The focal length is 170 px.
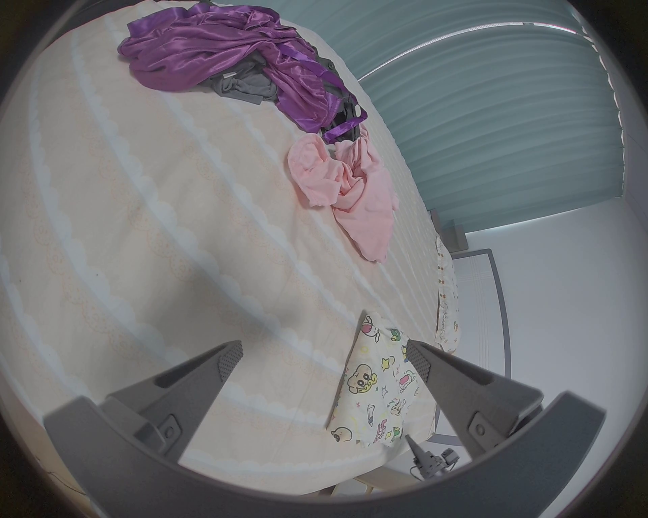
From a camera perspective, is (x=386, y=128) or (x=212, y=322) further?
(x=386, y=128)

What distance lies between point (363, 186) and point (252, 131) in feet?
0.571

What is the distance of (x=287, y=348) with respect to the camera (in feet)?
0.585

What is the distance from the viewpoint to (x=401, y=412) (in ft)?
0.877

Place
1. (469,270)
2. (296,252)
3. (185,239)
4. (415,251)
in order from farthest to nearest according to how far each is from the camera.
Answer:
(469,270) > (415,251) > (296,252) > (185,239)

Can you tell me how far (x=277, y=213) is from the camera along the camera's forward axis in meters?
0.201

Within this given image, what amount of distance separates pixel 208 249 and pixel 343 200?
0.191 metres

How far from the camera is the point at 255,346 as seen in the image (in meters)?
0.153

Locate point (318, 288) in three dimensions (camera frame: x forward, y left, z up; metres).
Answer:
(0.230, 0.005, -0.039)

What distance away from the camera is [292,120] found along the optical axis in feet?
0.823

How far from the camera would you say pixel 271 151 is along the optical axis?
209mm

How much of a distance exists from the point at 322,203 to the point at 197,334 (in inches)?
8.08

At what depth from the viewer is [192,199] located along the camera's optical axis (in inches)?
5.20

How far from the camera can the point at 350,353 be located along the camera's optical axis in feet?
0.829

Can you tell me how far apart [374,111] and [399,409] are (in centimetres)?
121.6

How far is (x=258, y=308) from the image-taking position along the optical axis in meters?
0.164

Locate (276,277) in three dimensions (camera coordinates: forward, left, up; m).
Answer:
(0.186, 0.051, -0.020)

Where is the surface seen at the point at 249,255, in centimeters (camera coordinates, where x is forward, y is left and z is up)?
(16.8, 7.3, 0.4)

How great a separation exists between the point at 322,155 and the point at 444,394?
12.35 inches

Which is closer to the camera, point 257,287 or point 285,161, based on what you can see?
point 257,287

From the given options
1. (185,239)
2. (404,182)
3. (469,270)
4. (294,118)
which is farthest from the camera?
(469,270)

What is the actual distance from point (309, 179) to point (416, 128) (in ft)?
4.436

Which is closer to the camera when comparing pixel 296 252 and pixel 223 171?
pixel 223 171
